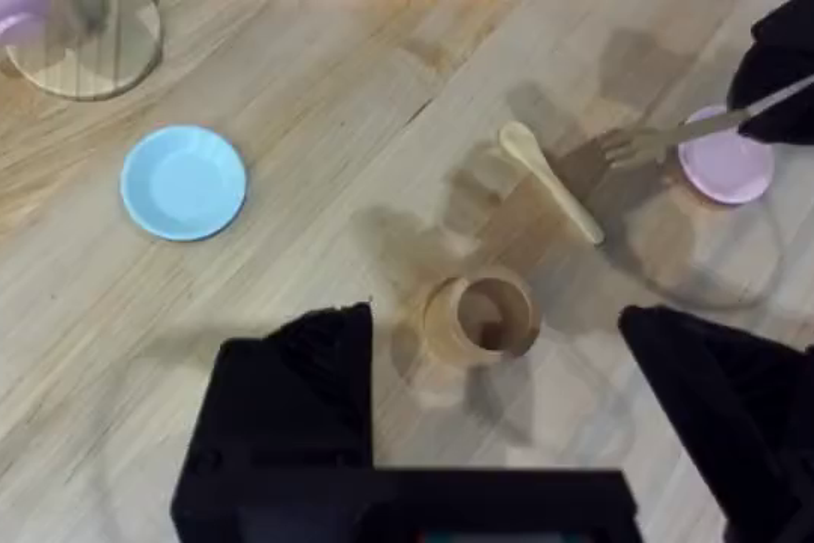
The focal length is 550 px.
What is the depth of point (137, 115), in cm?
37.5
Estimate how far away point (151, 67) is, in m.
0.38
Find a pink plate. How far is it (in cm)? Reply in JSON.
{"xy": [727, 160], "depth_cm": 42.3}
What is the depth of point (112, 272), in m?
0.35
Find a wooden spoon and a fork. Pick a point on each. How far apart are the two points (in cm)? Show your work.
Wooden spoon: at (516, 138), depth ≈ 40.8 cm
Fork: at (636, 145), depth ≈ 35.9 cm
Offset across the image ≈ 6.9 cm
Depth offset = 40.8 - 35.9 = 4.9 cm
Straight-line distance = √(offset across the image² + depth offset²) = √(6.9² + 4.9²) = 8.5 cm
